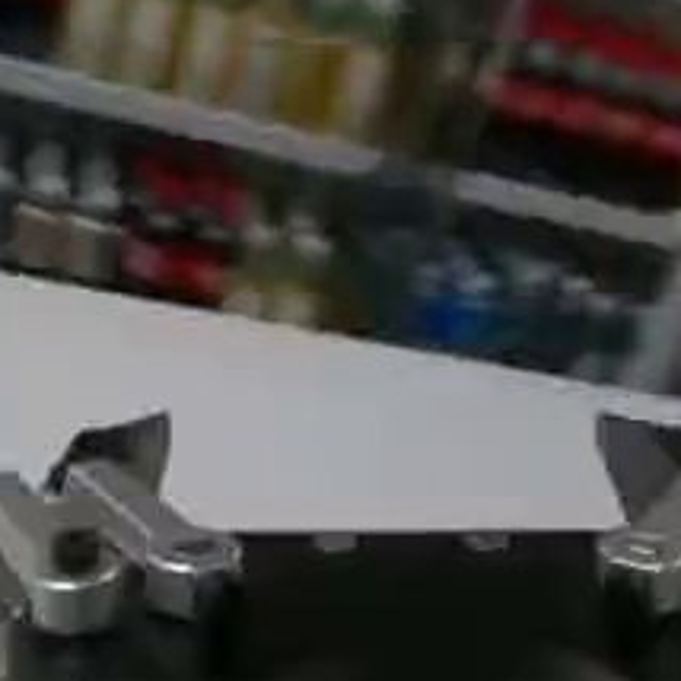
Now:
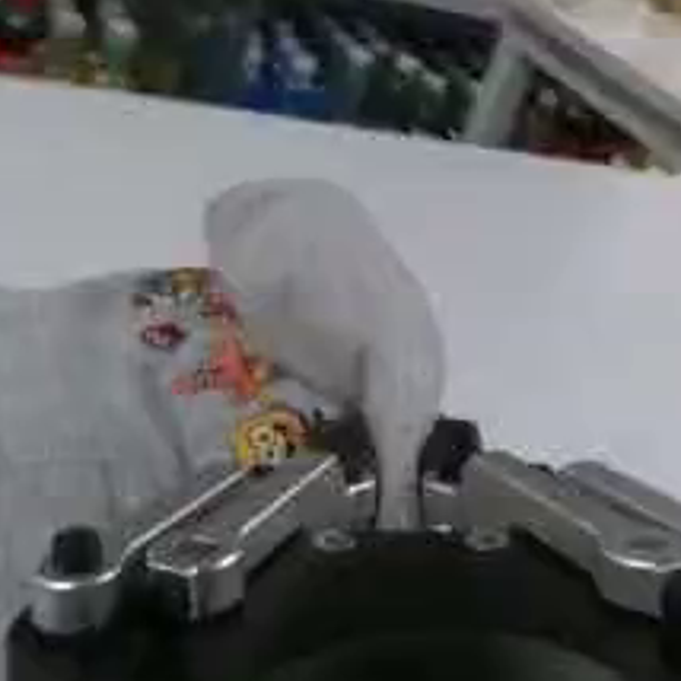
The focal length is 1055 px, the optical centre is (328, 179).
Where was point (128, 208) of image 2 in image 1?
[408, 462]
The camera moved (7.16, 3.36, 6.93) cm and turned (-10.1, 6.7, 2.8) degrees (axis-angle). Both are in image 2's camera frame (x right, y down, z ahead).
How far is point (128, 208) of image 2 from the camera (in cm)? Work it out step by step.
Match in image 1: (408, 462)
Lens distortion: small
Corrected for the turn = (408, 462) rotated by (10.1, -6.7, -2.8) degrees = (292, 268)
Shift in x = 292 − 128 = 164 px
Pixels from centre = 292 − 328 = -36 px
Depth = (focal length × move right − pixels from centre × move ahead) / shift = (1055 × 7.16 − (-36) × 6.93) / 164 = (7553.8 − (-249.48)) / 164 = 7803.28 / 164 = 47.6 cm
